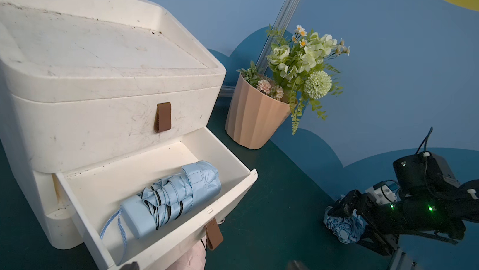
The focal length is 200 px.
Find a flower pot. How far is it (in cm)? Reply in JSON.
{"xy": [256, 115], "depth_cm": 56.1}
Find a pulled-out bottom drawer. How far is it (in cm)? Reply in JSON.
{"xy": [95, 187], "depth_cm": 27.7}
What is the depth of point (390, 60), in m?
0.524
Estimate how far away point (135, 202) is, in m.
0.255
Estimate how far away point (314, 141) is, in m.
0.689
